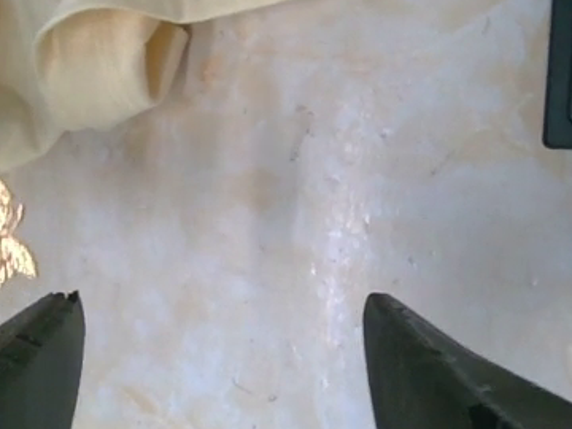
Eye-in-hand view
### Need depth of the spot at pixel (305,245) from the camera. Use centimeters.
24

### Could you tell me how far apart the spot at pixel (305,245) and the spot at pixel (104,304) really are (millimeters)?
117

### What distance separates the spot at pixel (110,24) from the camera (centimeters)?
23

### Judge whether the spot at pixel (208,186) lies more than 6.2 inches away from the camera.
Yes

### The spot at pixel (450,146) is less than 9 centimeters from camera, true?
No

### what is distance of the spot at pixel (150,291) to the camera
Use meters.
0.29

